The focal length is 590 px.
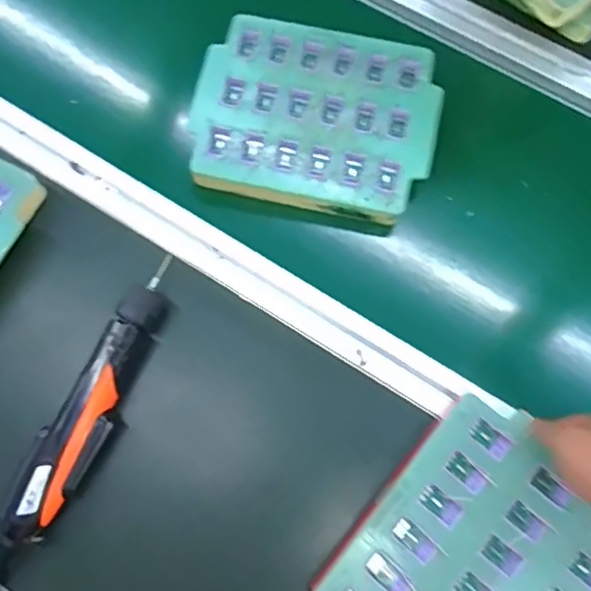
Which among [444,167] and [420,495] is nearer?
[420,495]

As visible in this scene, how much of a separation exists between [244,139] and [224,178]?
0.134 ft

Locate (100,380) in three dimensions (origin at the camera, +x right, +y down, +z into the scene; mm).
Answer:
(-155, 67, 472)

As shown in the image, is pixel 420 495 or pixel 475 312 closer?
pixel 420 495

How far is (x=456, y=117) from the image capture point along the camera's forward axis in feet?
4.567

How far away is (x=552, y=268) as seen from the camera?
1.448 meters

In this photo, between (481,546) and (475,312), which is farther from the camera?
(475,312)

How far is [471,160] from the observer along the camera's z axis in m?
1.438

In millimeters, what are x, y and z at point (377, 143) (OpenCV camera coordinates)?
(76, -142, 548)

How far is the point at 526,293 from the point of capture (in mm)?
1506

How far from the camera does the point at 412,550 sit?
44.6cm

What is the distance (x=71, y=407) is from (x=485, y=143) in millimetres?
1214

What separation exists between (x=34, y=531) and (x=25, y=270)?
0.217 metres

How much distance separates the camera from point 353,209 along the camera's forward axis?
1.790ft

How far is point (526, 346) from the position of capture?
1.537 metres

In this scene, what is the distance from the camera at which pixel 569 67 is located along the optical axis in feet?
1.948

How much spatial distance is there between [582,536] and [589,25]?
18.88 inches

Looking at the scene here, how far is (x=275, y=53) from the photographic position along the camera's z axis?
0.587 metres

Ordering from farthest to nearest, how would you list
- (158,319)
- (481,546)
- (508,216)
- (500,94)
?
(508,216) > (500,94) > (158,319) > (481,546)

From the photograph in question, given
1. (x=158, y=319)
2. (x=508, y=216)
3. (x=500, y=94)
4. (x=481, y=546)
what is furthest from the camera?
(x=508, y=216)

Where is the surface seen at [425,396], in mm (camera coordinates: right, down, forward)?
(111, 87, 508)

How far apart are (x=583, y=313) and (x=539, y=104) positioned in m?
0.498

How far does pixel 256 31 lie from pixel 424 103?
0.595ft
